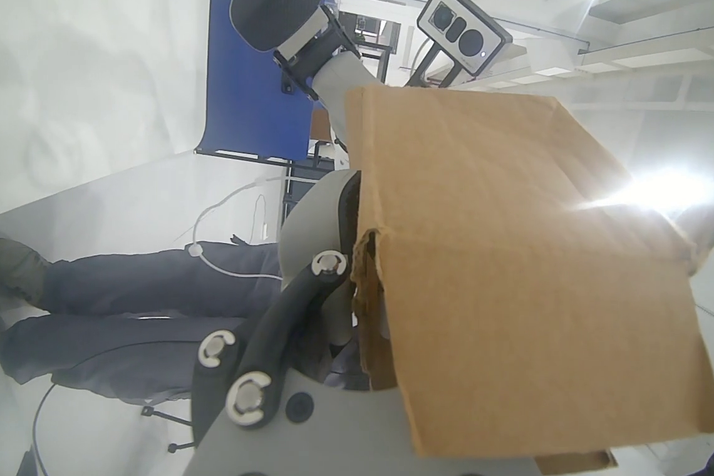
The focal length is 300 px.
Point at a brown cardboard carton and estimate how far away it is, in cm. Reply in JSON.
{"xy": [542, 316], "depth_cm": 6.5}
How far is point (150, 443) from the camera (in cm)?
156.5
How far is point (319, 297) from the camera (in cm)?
8.4
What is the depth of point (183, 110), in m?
0.46
